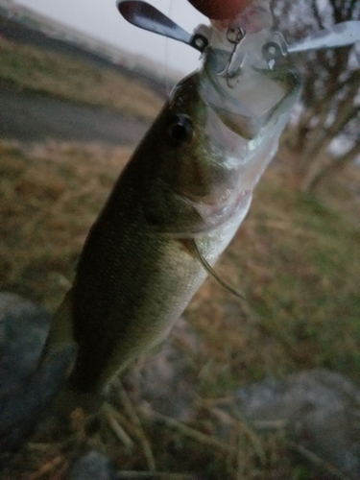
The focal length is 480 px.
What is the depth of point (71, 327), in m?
0.309
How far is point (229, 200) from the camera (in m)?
0.260
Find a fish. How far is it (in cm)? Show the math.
Location: (173, 208)
Endpoints: (60, 407), (271, 30)
Size in the image = sqrt((271 - 60)**2 + (407 - 30)**2) = 432 px
Real size ~ 24.0 cm
Distance from the camera = focal length * real size / size in the image = 480 * 24.0 / 432 = 26.7 cm
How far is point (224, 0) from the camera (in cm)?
22.3
